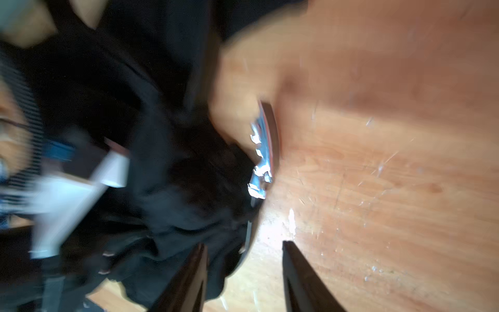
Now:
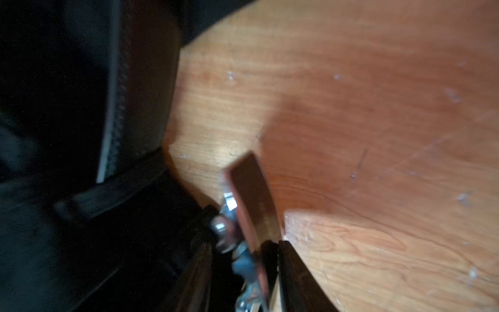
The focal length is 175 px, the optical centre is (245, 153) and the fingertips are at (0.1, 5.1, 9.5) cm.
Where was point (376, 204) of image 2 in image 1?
[325, 132]
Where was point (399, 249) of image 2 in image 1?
[339, 159]
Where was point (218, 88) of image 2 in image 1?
[240, 74]
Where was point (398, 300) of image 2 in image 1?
[342, 192]
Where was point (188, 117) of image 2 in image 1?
[222, 91]
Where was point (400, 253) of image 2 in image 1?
[340, 161]
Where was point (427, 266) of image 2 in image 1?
[355, 167]
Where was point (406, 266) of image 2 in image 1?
[344, 169]
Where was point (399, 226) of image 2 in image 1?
[338, 144]
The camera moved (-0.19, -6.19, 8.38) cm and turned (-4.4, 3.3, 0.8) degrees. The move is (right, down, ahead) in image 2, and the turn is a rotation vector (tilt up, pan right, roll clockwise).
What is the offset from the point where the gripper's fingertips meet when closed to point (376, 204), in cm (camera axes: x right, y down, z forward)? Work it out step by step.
Match in image 1: (325, 132)
Lens distortion: small
With the camera's turn undone = (325, 132) rotated by (4.4, -3.3, -0.8) degrees = (314, 118)
Shift in y = 118 - 204 = -86 px
Pixels from centre = 118 - 153 = -35 px
Depth = (focal length · move down - pixels from centre · move ahead) / shift = (175 · (-6.19) - (-35) · 8.38) / (-86) = (-1083.25 - (-293.3)) / (-86) = -789.95 / (-86) = 9.2 cm
Right of the camera ≈ 6.9 cm
Down from the camera ≈ 2.5 cm
From the fingertips = (right, down, depth) - fingertips = (6.9, 2.5, 9.2) - (0.1, 5.1, 9.5) = (6.8, -2.6, -0.3) cm
Would closing now pinch that exact spot? no
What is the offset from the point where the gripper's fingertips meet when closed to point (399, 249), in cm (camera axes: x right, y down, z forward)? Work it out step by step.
Match in image 1: (339, 159)
Lens distortion: small
With the camera's turn undone = (339, 159) rotated by (4.4, -3.3, -0.8) degrees = (326, 144)
Shift in y = 144 - 249 = -105 px
Pixels from centre = 144 - 153 = -9 px
Depth = (focal length · move down - pixels from centre · move ahead) / shift = (175 · (-6.19) - (-9) · 8.38) / (-105) = (-1083.25 - (-75.42)) / (-105) = -1007.83 / (-105) = 9.6 cm
Right of the camera ≈ 8.5 cm
Down from the camera ≈ 4.9 cm
From the fingertips = (right, down, depth) - fingertips = (8.5, 4.9, 9.6) - (0.1, 5.1, 9.5) = (8.4, -0.2, 0.1) cm
Would closing now pinch that exact spot? no
